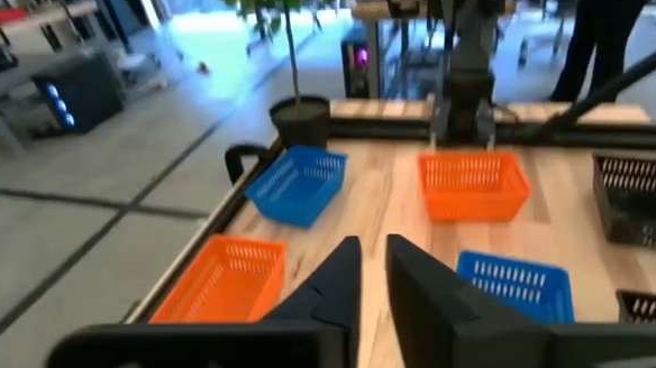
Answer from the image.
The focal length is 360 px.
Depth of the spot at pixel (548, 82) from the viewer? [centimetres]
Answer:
Its depth is about 294.3 cm.
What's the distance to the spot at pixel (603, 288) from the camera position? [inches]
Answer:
The camera is 16.6 in from the spot at pixel (603, 288).
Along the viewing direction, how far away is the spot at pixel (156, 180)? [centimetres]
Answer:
242.1 cm or so.
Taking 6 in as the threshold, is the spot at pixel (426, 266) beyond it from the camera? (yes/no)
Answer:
No
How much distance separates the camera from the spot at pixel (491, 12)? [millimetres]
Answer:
Roughly 381 mm.
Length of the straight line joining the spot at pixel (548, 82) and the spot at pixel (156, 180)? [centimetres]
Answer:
Around 310.6 cm, point to point.
